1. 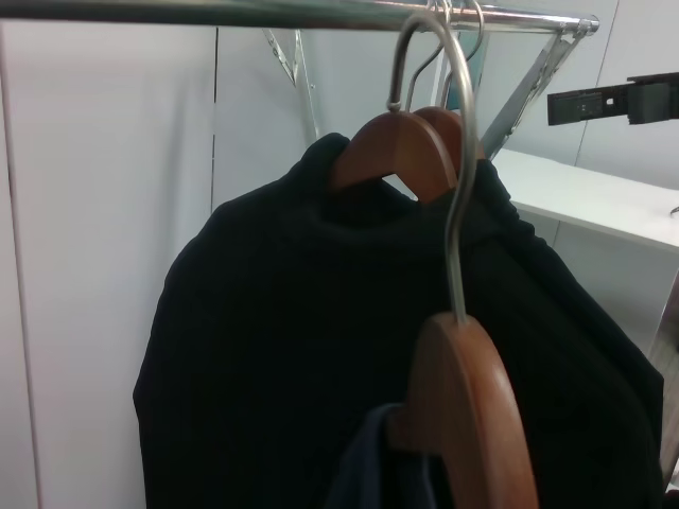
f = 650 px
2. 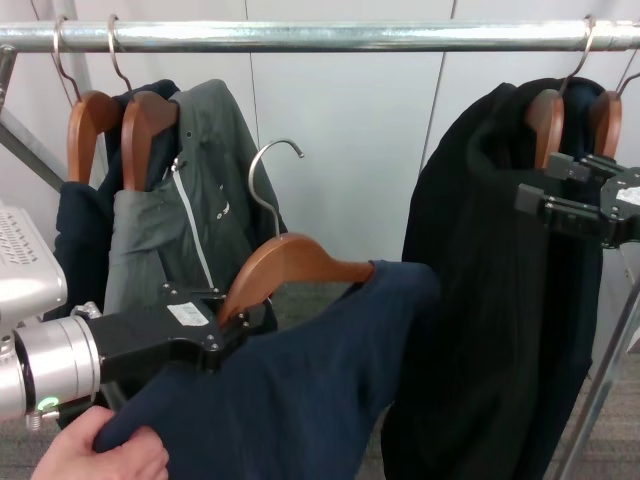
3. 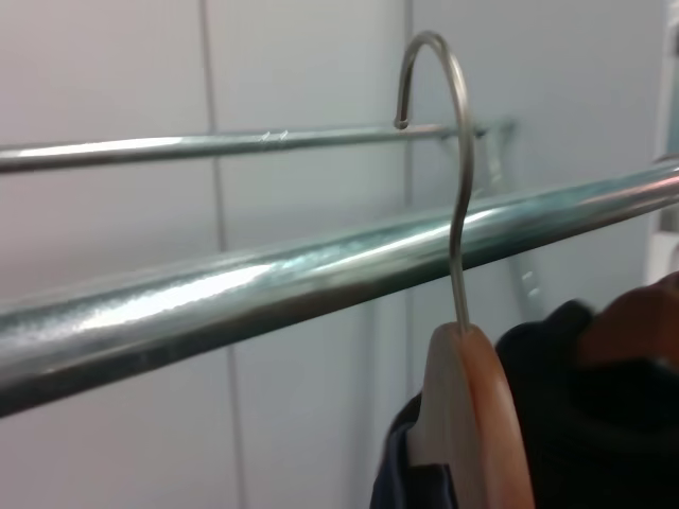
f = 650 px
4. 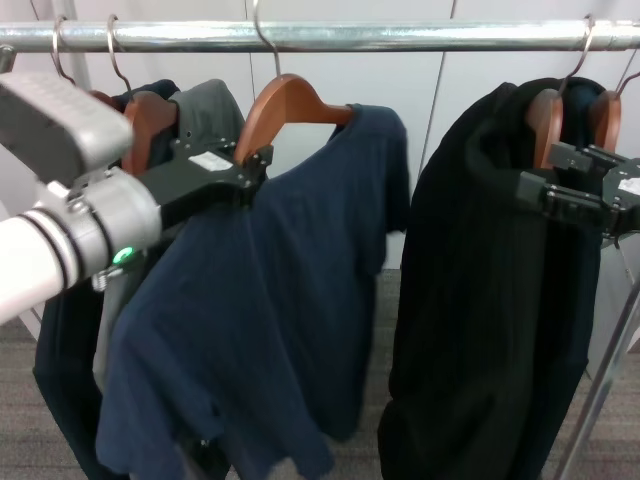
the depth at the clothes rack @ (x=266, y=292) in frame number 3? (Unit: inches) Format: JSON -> {"result_in": 7.4}
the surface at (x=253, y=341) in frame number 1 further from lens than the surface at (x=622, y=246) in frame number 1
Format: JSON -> {"result": false}
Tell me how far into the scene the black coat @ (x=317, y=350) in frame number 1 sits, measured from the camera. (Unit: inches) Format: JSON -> {"result_in": 20.1}
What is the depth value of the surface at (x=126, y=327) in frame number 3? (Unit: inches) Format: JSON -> {"result_in": 6.3}
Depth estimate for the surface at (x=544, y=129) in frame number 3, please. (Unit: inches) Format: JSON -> {"result_in": 37.7}
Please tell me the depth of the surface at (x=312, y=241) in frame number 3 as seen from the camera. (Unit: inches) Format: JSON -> {"result_in": 8.2}
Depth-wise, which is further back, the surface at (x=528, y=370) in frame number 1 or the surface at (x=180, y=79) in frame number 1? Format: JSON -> {"result": "surface at (x=180, y=79) in frame number 1"}
